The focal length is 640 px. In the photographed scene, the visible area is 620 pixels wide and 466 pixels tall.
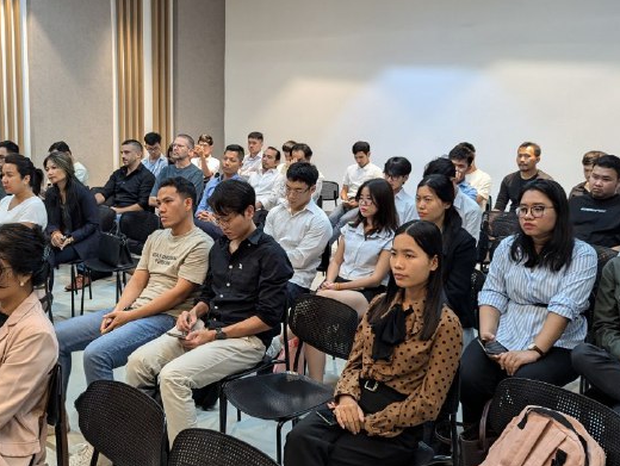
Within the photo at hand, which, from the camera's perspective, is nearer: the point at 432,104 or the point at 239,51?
the point at 432,104

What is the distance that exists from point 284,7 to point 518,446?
8.79 meters

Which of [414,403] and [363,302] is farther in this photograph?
[363,302]

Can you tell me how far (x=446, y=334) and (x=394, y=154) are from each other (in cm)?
678

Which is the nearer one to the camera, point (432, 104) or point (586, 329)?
point (586, 329)

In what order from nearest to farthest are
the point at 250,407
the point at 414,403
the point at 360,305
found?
the point at 414,403, the point at 250,407, the point at 360,305

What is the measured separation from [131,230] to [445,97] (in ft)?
15.4

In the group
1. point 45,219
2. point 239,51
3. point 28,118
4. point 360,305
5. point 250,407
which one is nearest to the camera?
point 250,407

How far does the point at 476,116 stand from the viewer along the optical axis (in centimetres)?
822

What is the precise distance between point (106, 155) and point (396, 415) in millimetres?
7768

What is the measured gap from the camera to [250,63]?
10142 mm

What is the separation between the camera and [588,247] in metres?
2.88

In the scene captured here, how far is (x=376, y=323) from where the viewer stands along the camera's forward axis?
2.33m

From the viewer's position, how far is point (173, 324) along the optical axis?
3.17 metres

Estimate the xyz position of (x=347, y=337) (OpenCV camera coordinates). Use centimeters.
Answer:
(16, 46, 287)

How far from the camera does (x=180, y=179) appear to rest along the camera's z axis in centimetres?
329

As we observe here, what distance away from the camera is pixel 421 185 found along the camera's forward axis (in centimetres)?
330

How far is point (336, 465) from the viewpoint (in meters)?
2.14

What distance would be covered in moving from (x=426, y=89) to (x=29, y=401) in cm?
733

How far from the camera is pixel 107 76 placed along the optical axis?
8.91 metres

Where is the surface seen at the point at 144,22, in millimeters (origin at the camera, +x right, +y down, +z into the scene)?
(-2456, -3138, 9328)

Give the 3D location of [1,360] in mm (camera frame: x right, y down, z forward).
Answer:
(-974, 403, 2016)

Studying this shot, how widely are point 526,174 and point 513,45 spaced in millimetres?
2489
